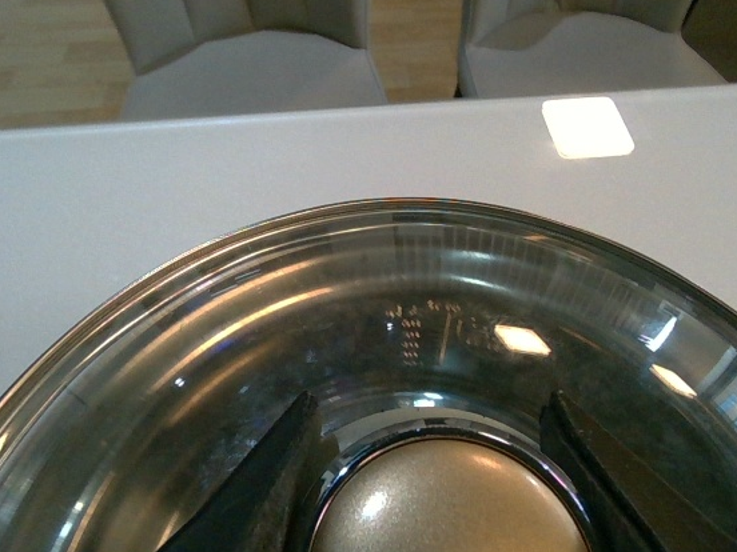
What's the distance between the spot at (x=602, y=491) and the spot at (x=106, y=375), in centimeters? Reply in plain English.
distance from the spot at (x=602, y=491) to the spot at (x=106, y=375) is roughly 14.2 centimeters
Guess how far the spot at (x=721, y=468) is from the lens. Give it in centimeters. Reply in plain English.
From the viewpoint of this photo, the spot at (x=721, y=468) is 15.2 centimeters away.
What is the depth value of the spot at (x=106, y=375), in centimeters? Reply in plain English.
Seen from the camera, the spot at (x=106, y=375) lies at a depth of 16.1 centimeters.
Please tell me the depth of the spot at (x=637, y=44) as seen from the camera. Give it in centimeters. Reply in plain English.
The spot at (x=637, y=44) is at a depth of 103.3 centimeters.
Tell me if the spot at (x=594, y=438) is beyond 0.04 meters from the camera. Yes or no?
yes
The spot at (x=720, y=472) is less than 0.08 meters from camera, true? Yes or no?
no
